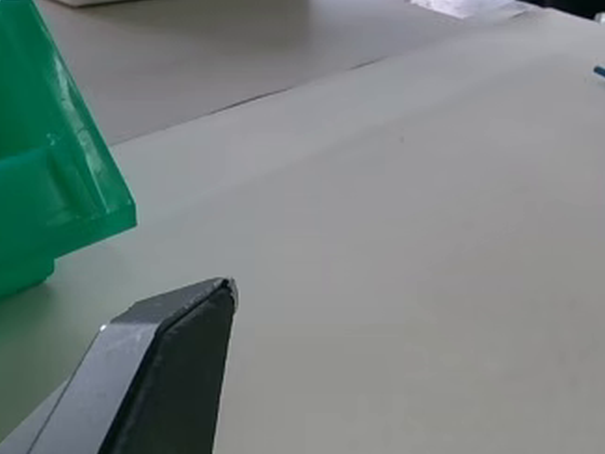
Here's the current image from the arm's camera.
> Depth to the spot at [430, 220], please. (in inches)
The depth is 11.1 inches.
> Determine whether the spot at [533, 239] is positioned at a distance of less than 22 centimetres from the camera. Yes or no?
no
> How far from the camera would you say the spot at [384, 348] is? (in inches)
The spot at [384, 348] sits about 8.4 inches away.
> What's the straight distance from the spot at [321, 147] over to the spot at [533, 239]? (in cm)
Just about 10.5 centimetres.
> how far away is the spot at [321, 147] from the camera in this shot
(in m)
The spot at [321, 147] sits about 0.332 metres away.
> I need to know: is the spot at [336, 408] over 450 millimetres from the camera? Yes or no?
no
